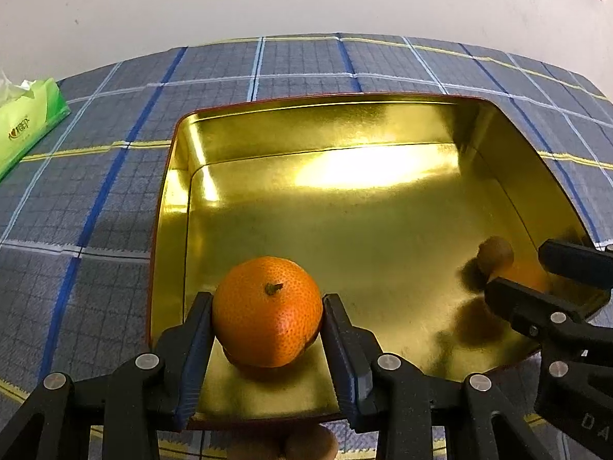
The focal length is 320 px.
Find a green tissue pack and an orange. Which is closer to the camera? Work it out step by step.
Green tissue pack: pixel (11, 117), depth ≈ 24.4 cm
Orange: pixel (265, 303), depth ≈ 10.0 cm
Comparison: 10.0 < 24.4
Answer: orange
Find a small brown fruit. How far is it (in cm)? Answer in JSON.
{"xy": [311, 447], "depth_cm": 10.2}
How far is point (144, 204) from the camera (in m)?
0.215
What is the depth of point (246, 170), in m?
0.223
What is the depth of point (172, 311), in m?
0.141
